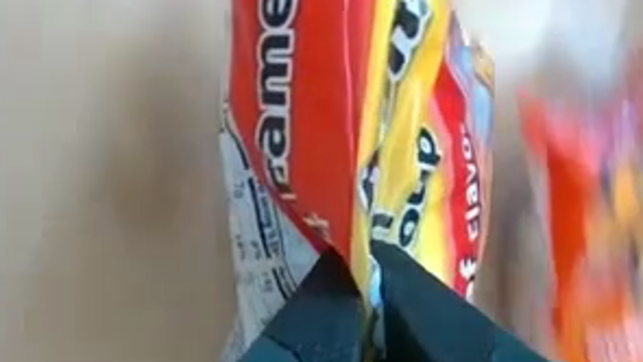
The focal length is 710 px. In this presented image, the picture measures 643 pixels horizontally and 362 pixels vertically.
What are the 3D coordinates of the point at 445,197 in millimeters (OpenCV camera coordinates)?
(21, 3, 121)

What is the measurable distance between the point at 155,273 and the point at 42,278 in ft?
0.086

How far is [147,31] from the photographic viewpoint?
0.540 ft

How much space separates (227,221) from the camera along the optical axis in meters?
0.174

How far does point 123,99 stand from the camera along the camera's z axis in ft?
0.525

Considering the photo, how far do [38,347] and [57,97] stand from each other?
0.053 metres

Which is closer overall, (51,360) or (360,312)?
(360,312)

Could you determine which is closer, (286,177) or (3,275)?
(286,177)

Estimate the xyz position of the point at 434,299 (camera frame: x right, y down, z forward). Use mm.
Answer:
(13, 14, 86)

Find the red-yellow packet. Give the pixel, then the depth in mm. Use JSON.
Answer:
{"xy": [319, 221], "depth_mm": 96}

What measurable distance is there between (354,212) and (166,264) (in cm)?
8.3

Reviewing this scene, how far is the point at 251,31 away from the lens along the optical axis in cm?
10.0

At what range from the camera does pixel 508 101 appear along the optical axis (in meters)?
0.254

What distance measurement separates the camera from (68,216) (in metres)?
0.151

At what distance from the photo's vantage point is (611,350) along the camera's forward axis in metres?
0.243

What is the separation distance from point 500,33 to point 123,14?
14.4cm

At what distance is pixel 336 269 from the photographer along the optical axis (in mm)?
95

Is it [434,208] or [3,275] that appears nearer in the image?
[434,208]
